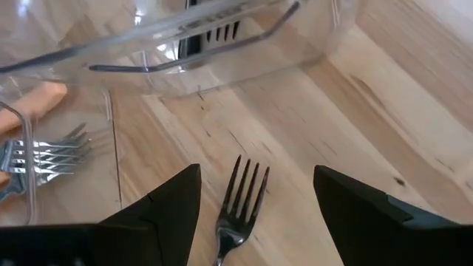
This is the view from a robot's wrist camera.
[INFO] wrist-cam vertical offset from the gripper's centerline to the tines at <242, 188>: down: 4 cm
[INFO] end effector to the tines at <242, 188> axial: 5 cm
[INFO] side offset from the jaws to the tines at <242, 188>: left: 1 cm
